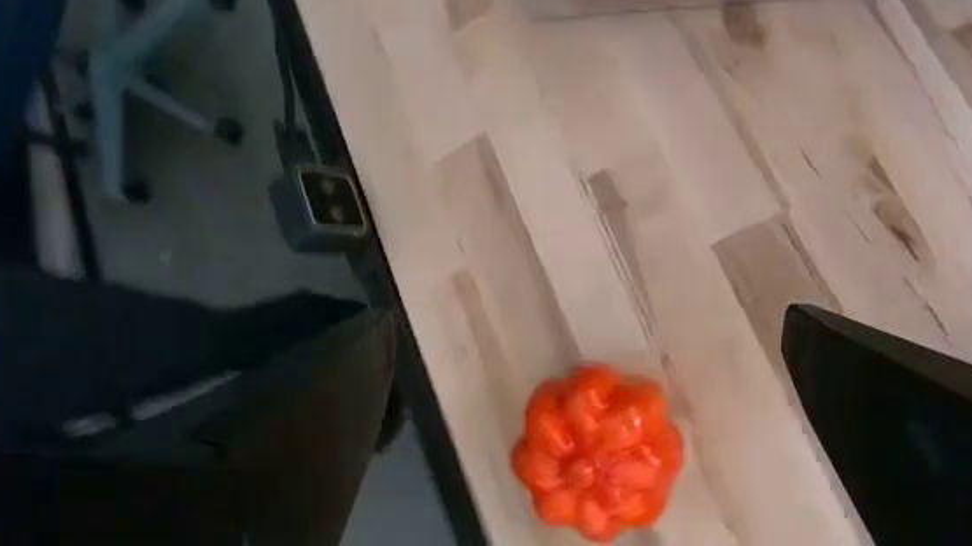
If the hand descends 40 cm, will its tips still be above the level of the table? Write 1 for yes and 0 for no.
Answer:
0
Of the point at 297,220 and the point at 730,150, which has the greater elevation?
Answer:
the point at 297,220
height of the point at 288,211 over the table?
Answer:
5.2 cm
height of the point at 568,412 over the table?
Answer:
5.2 cm
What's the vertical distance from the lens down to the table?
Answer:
30.6 cm
